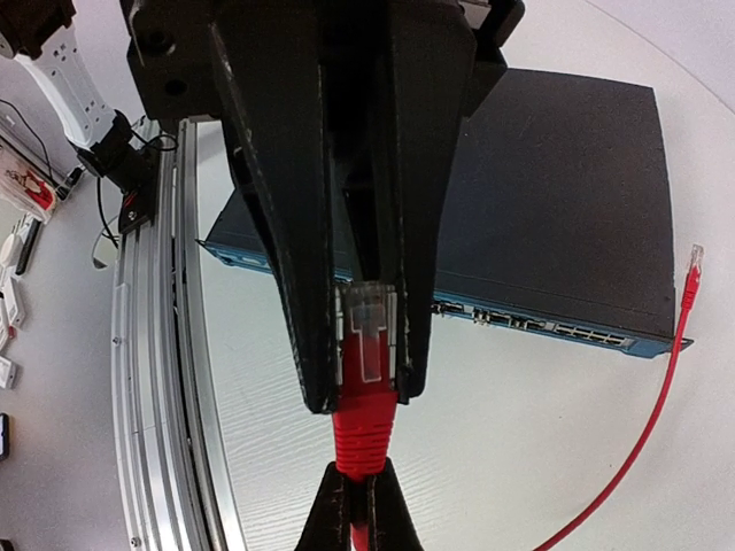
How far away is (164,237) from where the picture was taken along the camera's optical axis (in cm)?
48.9

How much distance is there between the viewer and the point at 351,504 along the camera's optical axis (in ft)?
0.268

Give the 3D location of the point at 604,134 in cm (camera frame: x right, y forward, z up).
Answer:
(23.3, 31.0, 13.5)

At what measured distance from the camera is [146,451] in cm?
34.7

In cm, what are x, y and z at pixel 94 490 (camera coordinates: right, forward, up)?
(-31.2, 34.6, -25.4)

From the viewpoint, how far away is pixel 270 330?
379 mm

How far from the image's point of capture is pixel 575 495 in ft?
0.761

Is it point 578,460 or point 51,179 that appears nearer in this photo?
point 578,460

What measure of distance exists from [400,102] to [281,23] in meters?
0.027

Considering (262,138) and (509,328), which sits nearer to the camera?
(262,138)

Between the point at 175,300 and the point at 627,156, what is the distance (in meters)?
0.509

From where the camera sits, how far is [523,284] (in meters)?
0.277

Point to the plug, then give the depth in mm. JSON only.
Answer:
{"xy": [370, 333], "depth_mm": 72}

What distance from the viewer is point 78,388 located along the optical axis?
423 millimetres

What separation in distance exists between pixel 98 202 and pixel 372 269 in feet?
2.295

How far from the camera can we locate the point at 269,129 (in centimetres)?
6.2

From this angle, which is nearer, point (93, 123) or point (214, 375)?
point (214, 375)

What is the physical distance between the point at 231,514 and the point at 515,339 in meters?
0.296
